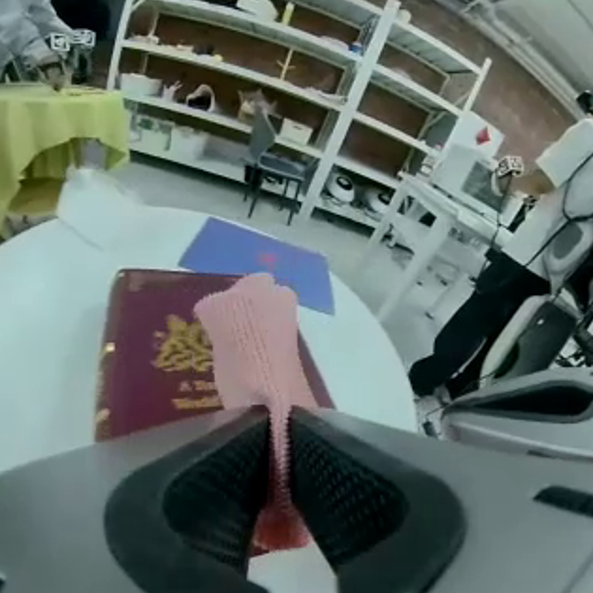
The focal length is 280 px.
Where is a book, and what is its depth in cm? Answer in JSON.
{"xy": [221, 249], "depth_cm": 39.4}
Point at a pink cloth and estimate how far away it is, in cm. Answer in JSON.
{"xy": [251, 322], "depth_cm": 11.4}
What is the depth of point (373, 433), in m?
0.076
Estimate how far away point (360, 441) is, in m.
0.074
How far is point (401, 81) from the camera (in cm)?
191.7
